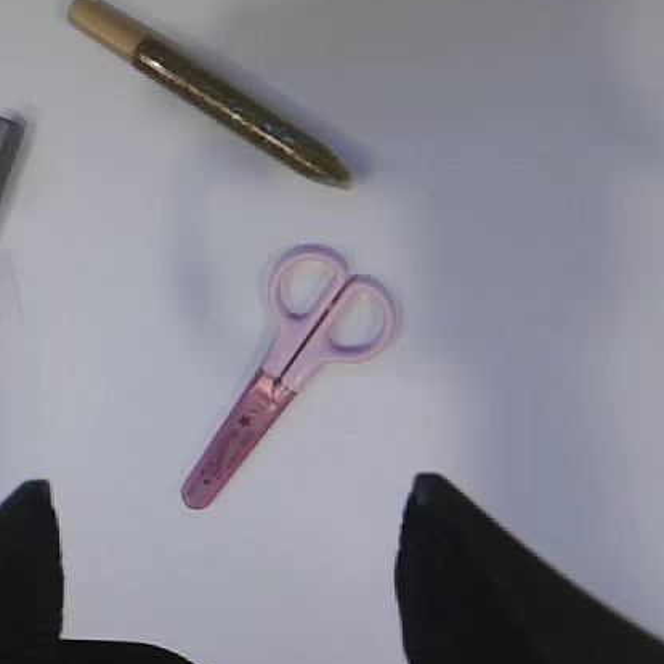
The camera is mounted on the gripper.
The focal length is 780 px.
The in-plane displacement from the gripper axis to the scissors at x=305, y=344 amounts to 0.04 m to the right and 0.06 m down.
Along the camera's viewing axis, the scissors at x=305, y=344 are 0.32 m out.
